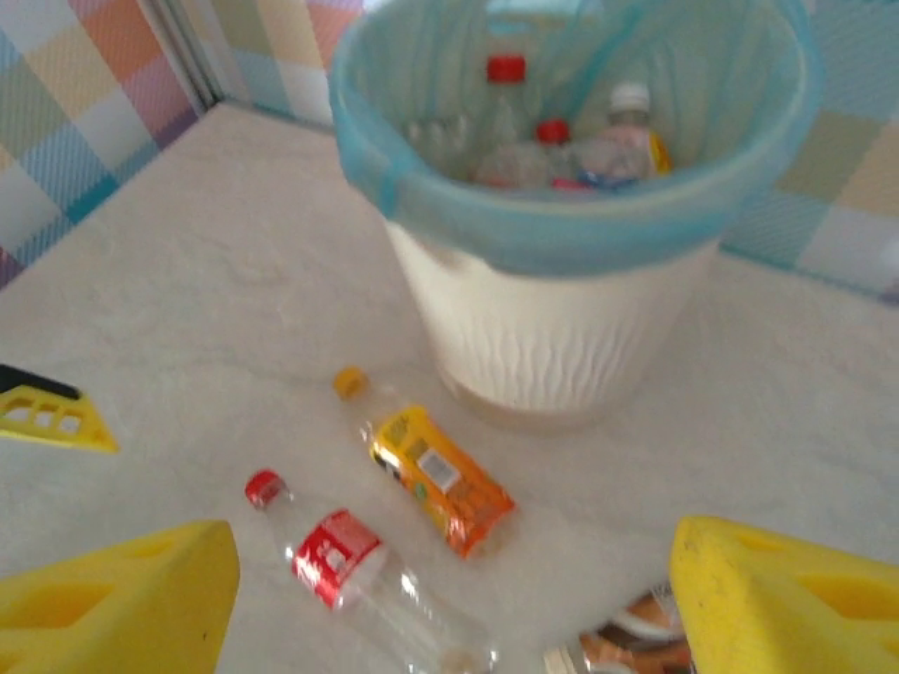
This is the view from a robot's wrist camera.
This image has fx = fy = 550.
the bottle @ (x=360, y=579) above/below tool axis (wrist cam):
down 26.5 centimeters
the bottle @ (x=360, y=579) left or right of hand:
left
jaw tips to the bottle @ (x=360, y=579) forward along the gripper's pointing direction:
21.6 centimeters
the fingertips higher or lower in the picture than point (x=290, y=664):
higher
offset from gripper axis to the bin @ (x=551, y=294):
right 5.8 centimeters / down 4.1 centimeters
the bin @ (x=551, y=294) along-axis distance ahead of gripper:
21.9 centimeters
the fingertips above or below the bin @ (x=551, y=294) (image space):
below
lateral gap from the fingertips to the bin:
right 5.8 centimeters
